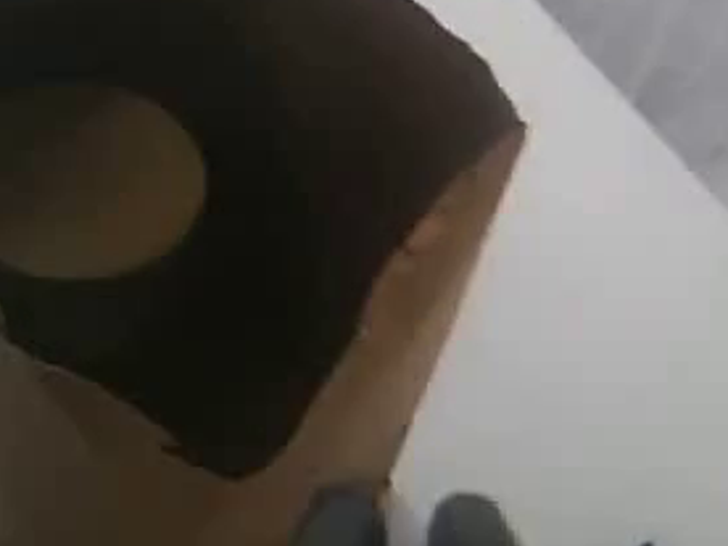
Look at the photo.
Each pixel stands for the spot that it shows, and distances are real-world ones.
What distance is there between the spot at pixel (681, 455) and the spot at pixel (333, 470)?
33.4 centimeters
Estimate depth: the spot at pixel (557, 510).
61.8 centimeters
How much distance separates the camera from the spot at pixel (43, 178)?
44.4 centimeters
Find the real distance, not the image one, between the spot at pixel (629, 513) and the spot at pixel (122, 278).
29.7 centimeters
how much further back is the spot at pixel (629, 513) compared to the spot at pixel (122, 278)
17.6 centimeters
